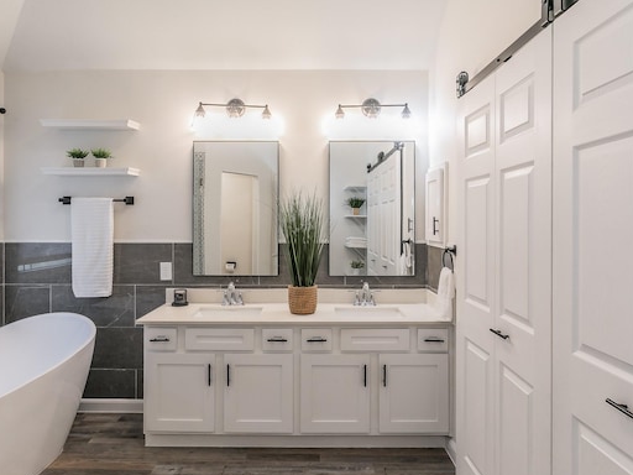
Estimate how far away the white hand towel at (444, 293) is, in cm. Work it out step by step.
Opposite edges: (447, 267), (443, 318)
True size ≈ 30.8 cm
Apparent size = √((447 − 443)² + (318 − 267)²) = 51 px
Focal length ≈ 410 px
Depth = focal length × true size / apparent size = 410 × 30.8 / 51 = 247.6 cm
